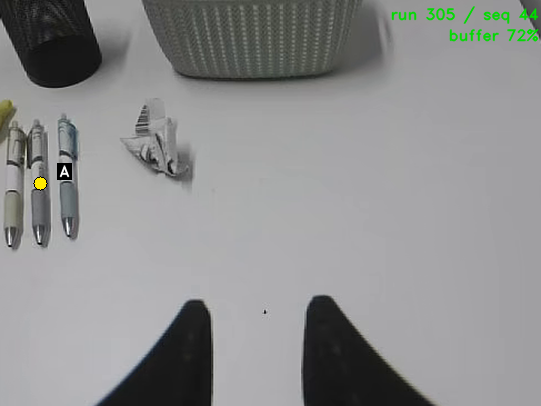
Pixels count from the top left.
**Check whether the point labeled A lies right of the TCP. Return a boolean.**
false

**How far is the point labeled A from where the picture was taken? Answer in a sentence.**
In camera coordinates, the point labeled A has a depth of 17.8in.

